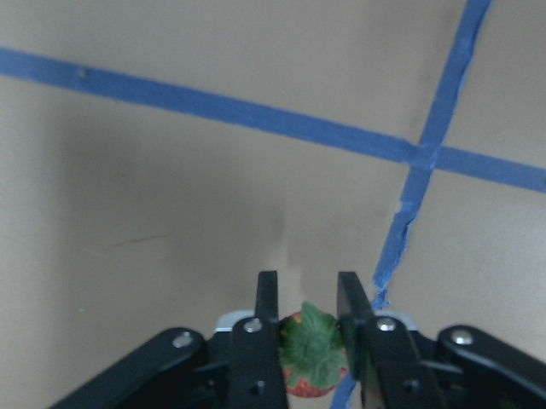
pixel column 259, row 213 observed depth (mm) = 169
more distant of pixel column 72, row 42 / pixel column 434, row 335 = pixel column 434, row 335
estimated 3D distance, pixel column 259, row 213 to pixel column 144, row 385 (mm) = 89
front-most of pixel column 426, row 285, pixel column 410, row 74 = pixel column 410, row 74
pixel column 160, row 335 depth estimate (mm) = 110
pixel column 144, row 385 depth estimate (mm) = 91
